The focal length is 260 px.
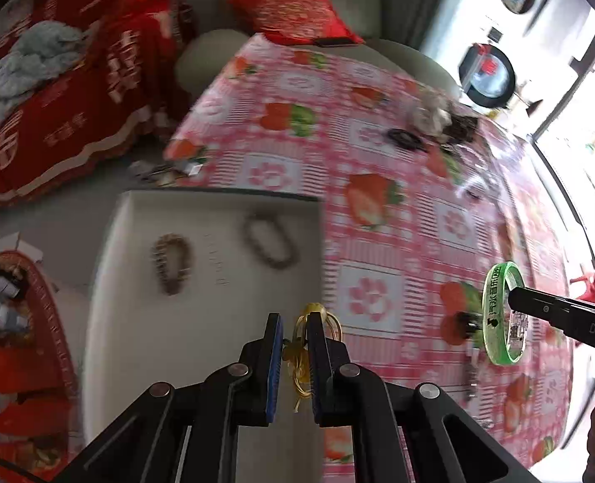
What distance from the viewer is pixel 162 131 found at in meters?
0.81

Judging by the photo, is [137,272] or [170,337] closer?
[170,337]

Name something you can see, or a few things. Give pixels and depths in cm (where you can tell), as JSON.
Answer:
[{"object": "white tray", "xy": [210, 332], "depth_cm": 20.5}, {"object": "yellow bracelet", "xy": [306, 357]}]

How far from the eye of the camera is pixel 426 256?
27.5 cm

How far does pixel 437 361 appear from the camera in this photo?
22.1cm

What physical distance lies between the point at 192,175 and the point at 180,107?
689mm

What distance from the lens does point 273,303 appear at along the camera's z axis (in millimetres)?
225

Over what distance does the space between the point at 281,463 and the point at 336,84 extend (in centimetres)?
56.7

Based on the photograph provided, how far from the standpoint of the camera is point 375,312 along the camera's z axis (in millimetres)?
238

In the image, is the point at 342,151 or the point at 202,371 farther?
the point at 342,151

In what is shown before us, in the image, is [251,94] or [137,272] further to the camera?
[251,94]

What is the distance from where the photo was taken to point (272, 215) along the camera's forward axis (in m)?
0.26

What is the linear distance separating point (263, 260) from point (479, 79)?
215.8 centimetres

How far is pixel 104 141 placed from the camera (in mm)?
734

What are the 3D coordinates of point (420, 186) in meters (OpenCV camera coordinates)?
(0.171, -0.079, 0.324)

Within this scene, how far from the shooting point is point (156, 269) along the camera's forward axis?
0.22 meters

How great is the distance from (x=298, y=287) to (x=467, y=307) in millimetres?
208

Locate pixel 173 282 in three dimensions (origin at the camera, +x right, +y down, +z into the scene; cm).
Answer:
(-11.5, 3.7, 21.5)
